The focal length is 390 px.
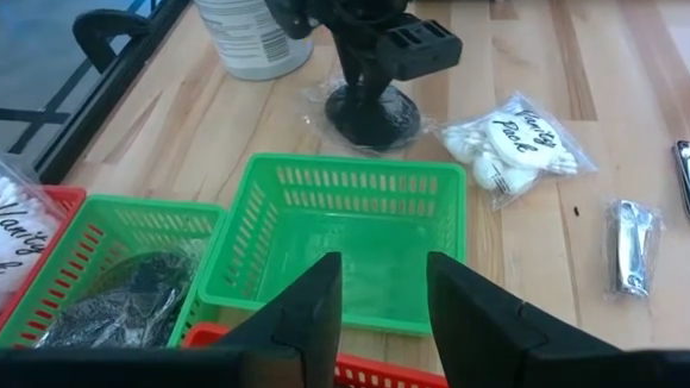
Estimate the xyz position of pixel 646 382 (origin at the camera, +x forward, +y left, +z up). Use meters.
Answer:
(0.037, -0.030, -0.019)

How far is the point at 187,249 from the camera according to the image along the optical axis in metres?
0.288

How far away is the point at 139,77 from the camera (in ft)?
1.495

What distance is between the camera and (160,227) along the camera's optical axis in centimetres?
28.9

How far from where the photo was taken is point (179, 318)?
0.217 m

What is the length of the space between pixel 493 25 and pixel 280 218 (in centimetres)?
32.5

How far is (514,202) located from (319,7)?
0.204m

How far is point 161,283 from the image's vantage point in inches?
9.68

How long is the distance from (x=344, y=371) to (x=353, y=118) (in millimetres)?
221

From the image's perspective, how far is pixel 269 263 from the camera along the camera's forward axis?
0.958 feet

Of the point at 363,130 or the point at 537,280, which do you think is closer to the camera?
the point at 537,280

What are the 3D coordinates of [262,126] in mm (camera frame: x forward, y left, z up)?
(383, 81, 66)

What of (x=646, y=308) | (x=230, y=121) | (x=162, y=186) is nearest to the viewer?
(x=646, y=308)

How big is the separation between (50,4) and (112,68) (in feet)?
9.144

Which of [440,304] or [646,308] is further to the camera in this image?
[646,308]

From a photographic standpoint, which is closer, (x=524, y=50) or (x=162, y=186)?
(x=162, y=186)

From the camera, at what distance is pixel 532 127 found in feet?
0.996

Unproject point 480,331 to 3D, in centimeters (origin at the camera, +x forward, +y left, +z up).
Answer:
(7.2, -2.6, -2.6)

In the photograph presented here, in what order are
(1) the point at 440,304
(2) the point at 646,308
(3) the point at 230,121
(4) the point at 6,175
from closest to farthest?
(1) the point at 440,304, (2) the point at 646,308, (4) the point at 6,175, (3) the point at 230,121

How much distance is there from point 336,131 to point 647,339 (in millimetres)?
281

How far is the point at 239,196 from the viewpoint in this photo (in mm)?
263

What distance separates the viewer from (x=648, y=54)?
372 mm

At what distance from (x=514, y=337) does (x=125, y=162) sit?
40.2cm
